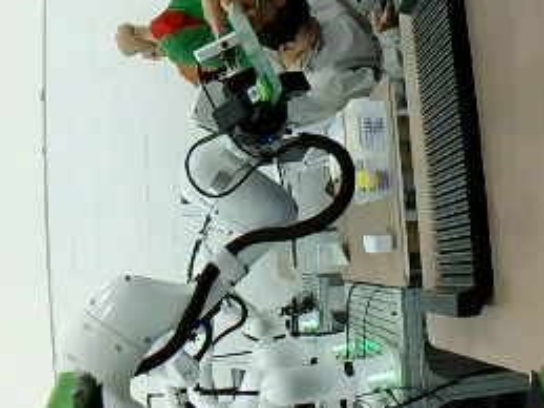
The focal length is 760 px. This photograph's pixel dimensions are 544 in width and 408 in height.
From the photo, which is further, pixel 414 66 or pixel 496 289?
pixel 414 66

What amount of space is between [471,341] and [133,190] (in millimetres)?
4614

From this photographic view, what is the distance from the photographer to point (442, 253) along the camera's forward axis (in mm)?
1033

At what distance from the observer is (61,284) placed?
531.2 centimetres

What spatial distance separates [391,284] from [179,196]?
11.395 ft

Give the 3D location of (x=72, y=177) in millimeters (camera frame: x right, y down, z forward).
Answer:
(-1449, -183, 5382)

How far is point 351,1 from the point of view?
2.739 m

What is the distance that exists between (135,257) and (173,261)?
0.900ft

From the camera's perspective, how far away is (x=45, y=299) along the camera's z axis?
5.288m

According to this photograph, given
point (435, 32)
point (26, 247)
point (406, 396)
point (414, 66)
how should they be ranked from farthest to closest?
point (26, 247) > point (406, 396) > point (414, 66) > point (435, 32)

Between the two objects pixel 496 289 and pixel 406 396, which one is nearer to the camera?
pixel 496 289

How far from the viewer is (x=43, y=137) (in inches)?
211.67

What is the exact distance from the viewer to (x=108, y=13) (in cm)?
551.5

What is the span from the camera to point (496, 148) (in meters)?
0.869

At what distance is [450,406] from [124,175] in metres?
3.493

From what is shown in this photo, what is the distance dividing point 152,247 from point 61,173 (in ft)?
2.787

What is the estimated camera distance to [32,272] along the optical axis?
529.0cm

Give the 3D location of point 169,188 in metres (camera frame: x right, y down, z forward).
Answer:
(-0.746, -0.111, 5.464)

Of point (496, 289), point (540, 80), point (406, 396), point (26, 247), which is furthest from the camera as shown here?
point (26, 247)

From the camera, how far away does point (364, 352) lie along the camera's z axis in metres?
2.634

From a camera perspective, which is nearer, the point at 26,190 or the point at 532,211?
the point at 532,211

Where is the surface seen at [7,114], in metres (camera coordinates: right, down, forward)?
(-1.959, -0.646, 5.356)

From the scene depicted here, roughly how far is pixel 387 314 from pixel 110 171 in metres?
3.539
